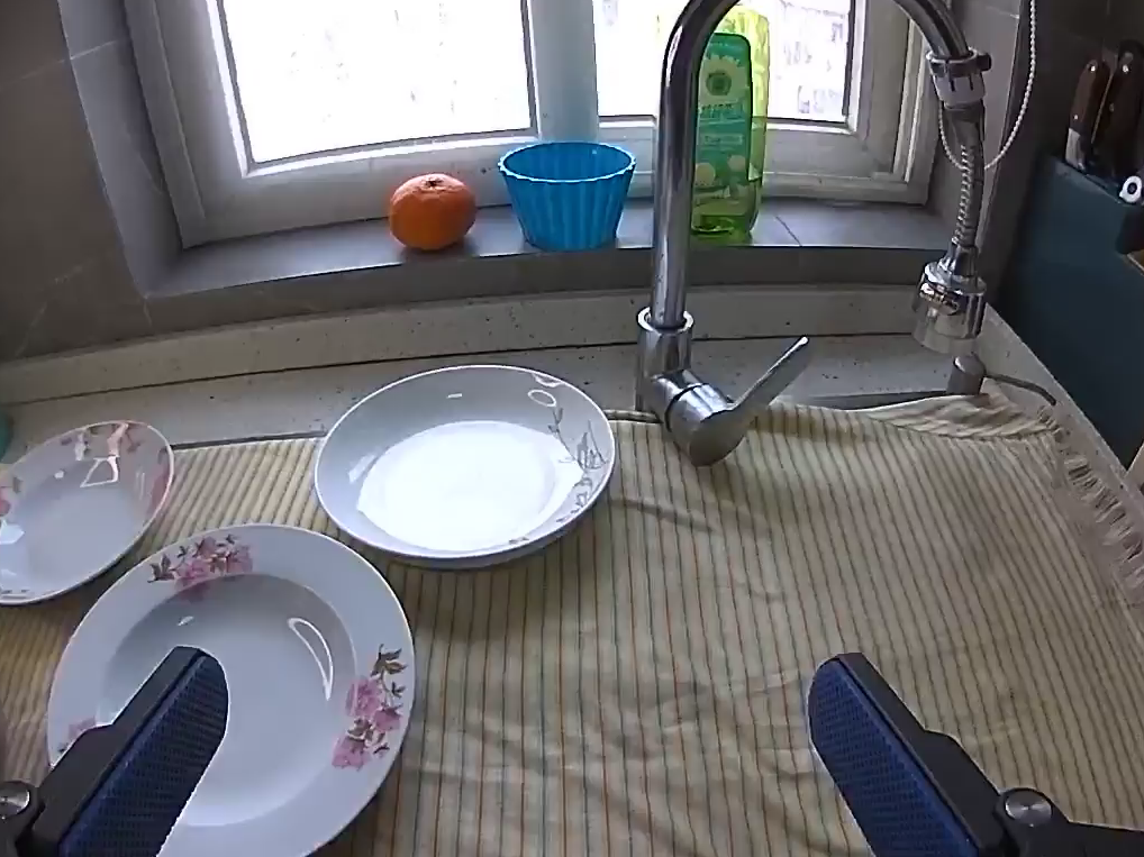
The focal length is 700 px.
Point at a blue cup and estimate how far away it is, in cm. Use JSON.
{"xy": [569, 191], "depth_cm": 50.4}
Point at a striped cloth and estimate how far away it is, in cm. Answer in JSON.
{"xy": [681, 684], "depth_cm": 31.6}
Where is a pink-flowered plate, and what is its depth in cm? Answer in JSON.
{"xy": [277, 684], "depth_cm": 32.2}
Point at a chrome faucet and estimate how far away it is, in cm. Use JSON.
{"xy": [673, 181], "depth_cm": 36.0}
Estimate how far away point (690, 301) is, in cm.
57.1
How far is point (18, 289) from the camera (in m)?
0.54
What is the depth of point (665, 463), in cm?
43.0
